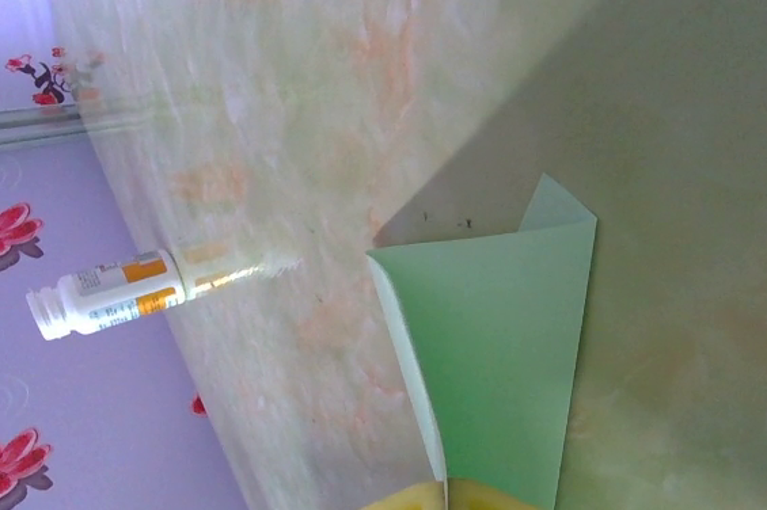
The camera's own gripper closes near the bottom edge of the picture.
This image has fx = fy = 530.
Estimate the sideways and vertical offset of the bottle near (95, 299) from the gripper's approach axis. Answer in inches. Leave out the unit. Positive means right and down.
(-10.7, 4.0)
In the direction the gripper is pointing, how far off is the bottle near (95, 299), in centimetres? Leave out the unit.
30.9
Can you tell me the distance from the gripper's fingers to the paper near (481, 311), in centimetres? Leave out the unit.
4.0
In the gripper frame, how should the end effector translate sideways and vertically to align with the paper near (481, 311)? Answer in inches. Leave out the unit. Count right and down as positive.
(0.3, -0.9)
